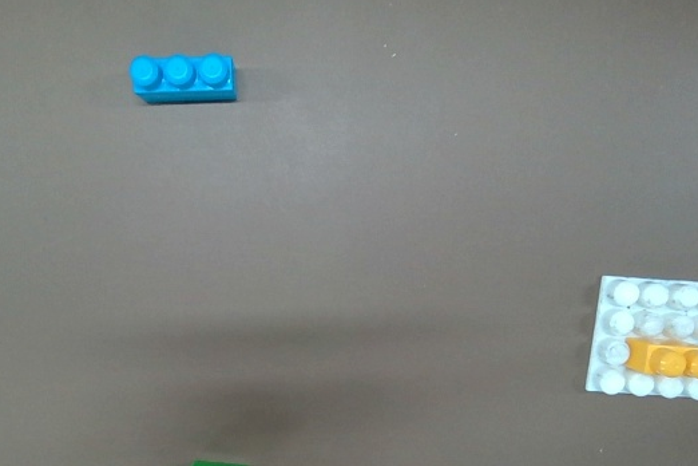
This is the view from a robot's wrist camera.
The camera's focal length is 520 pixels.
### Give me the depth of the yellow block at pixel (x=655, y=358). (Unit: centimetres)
Approximately 51.8 cm

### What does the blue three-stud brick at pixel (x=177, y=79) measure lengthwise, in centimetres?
Approximately 9.5 cm

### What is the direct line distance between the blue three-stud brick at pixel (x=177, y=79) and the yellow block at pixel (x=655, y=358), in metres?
Approximately 0.542 m

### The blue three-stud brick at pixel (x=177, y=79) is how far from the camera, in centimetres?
Approximately 47.5 cm

